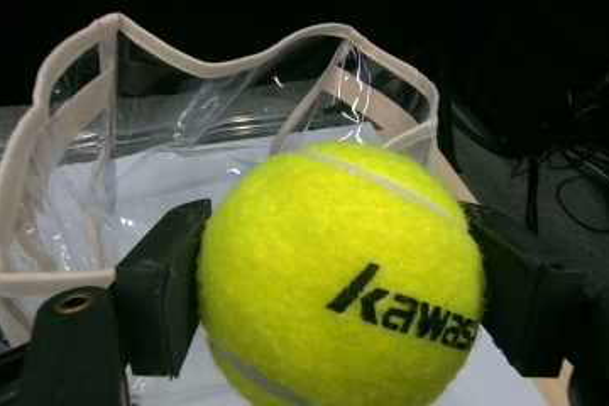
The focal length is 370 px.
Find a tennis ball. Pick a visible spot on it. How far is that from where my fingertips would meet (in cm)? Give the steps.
Where the fingertips would meet: at (329, 224), depth ~ 11.2 cm
Tennis ball: at (342, 283), depth ~ 6.5 cm
Ahead = object depth - fingertip depth = 6.5 - 11.2 = -4.7 cm
Right of the fingertips ~ -0.1 cm
Down from the fingertips ~ 0.8 cm
Distance = sqrt(ahead**2 + right**2 + down**2) = sqrt((-4.7)**2 + (-0.1)**2 + 0.8**2) = 4.8 cm
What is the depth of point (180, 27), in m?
1.024
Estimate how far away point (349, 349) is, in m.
0.066
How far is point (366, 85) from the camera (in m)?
0.335
